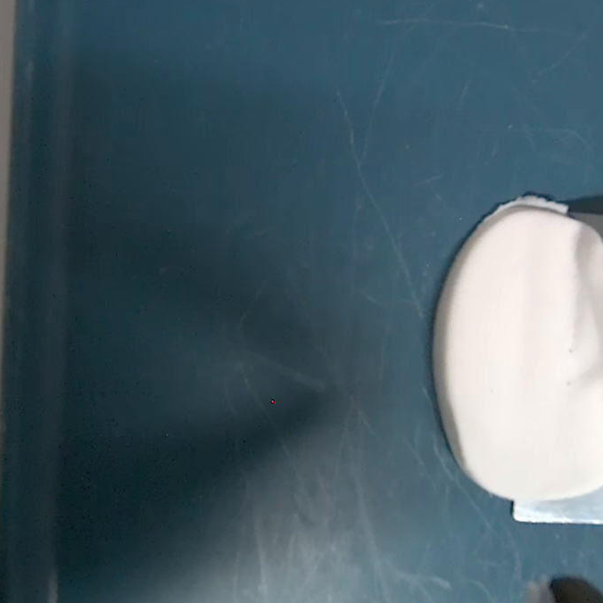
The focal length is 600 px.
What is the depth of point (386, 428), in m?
0.132
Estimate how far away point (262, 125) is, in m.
0.118
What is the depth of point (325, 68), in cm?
12.3
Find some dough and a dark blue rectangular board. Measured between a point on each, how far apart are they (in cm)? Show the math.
Dough: pixel (547, 352), depth ≈ 14.6 cm
Dark blue rectangular board: pixel (375, 11), depth ≈ 12.8 cm
Offset in the image plane ≈ 8.4 cm
Depth offset = 14.6 - 12.8 = 1.8 cm
Straight-line distance = sqrt(offset in the image plane^2 + depth offset^2) = sqrt(8.4^2 + 1.8^2) = 8.6 cm
